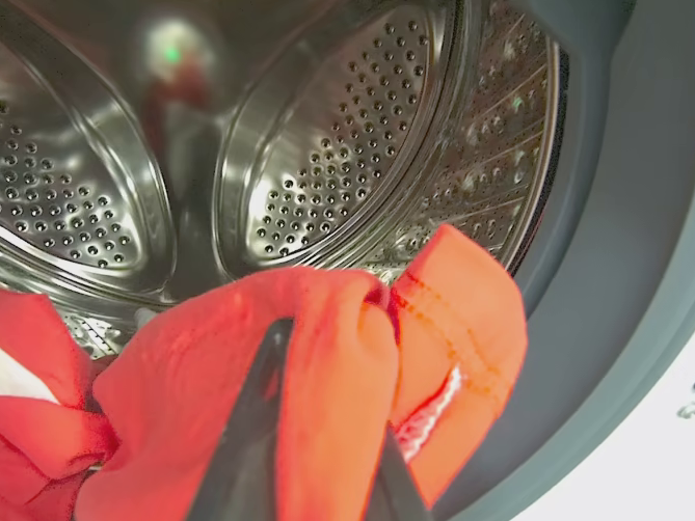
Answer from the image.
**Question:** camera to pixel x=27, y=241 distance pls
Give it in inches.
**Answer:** About 17.9 inches.

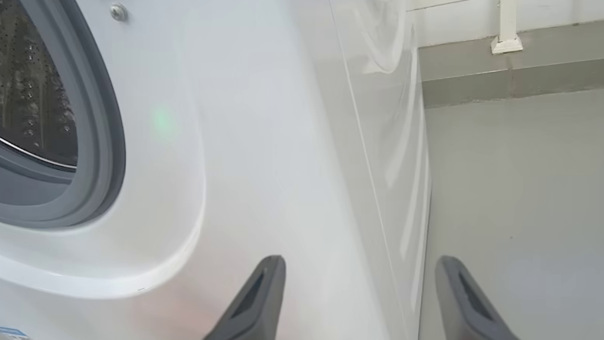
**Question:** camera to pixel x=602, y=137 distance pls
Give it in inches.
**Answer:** About 24.7 inches.

